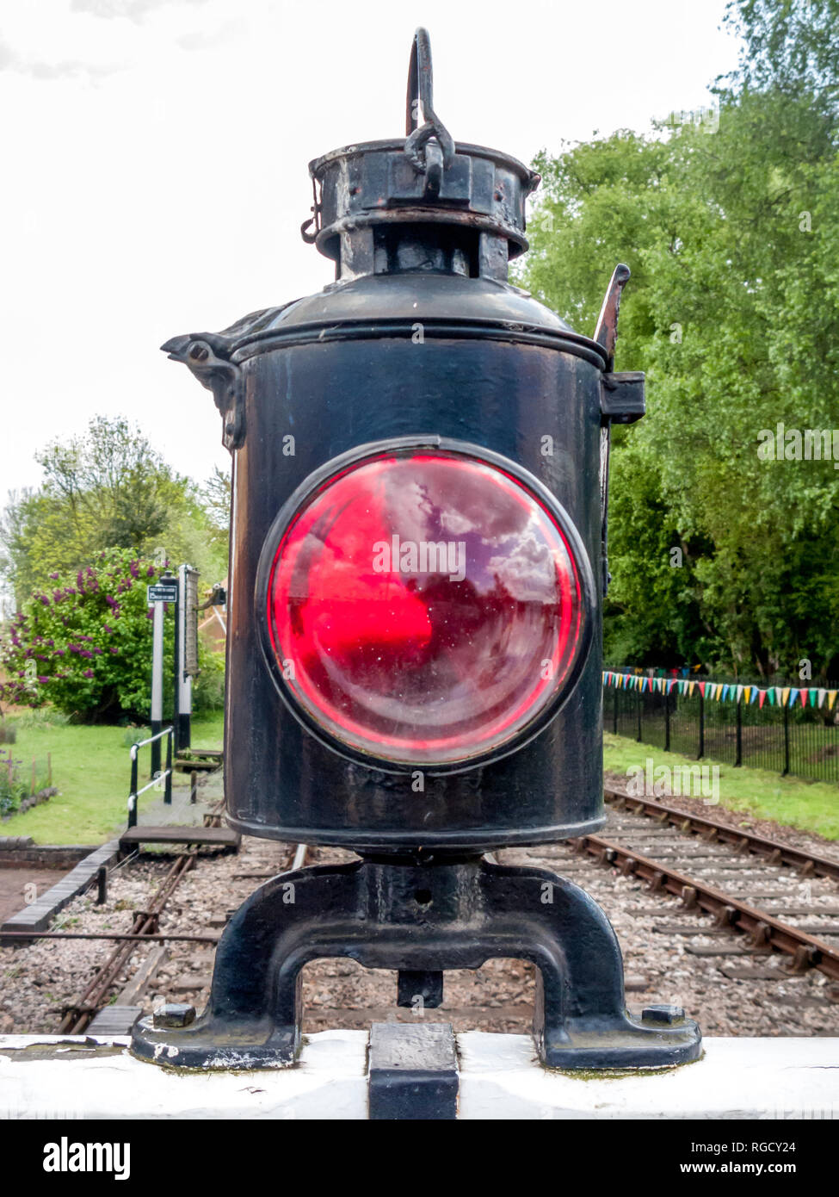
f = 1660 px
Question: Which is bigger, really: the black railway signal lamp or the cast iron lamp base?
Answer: black railway signal lamp

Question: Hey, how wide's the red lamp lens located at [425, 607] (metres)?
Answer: 0.128

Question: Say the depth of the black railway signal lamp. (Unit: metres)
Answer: 0.672

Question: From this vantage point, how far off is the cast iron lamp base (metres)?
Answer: 0.707

